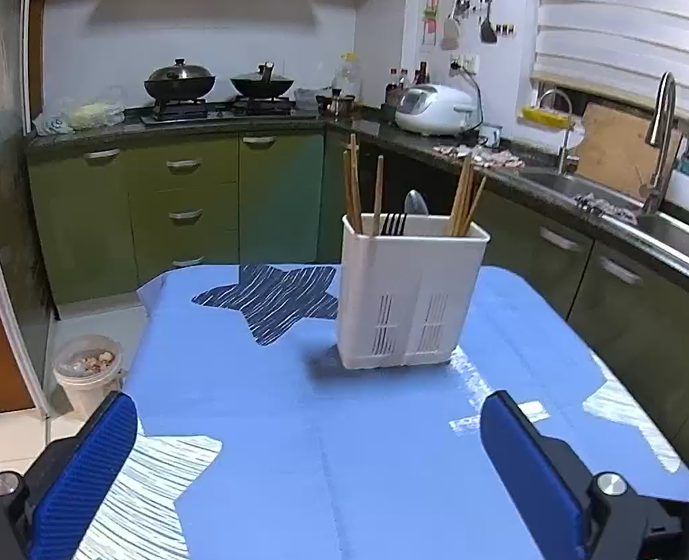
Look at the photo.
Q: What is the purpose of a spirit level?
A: A spirit level is used to check whether a surface is perfectly horizontal or vertical.
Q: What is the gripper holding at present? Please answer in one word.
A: Nothing
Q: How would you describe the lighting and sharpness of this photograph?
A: The scene is lit well enough to see clearly, although the image is somewhat soft and lacks fine detail.
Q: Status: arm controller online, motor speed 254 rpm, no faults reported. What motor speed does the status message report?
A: The status message reports a motor speed of 254 rpm.
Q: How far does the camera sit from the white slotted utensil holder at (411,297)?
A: 41.4 cm, roughly.
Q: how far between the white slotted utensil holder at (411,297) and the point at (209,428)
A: I get 23.1 cm.
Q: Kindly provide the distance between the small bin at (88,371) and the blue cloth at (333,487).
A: 113.3 cm or so.
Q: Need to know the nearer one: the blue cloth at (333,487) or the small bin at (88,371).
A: Should be the blue cloth.
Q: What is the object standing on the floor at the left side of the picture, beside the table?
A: It is a whitish bucket with some waste inside it.
